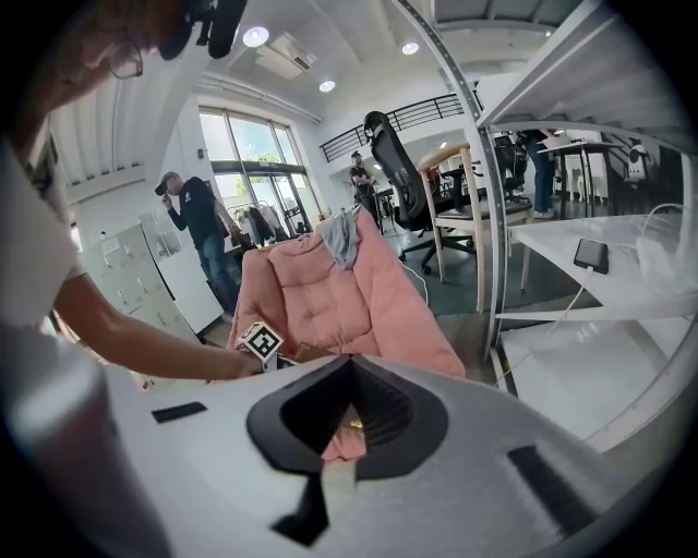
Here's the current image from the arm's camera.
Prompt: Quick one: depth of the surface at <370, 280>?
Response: 0.59 meters.

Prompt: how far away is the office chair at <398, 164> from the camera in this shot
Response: 0.92 meters.

